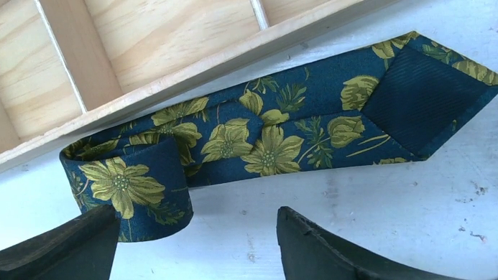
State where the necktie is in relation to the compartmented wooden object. The necktie is lying next to the compartmented wooden object.
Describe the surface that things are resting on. A scuffed white surface
i need the depth for the point near x=130, y=190
Answer in metres. Reply in plain English. Somewhere near 0.163 meters.
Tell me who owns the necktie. Can't tell from the photo
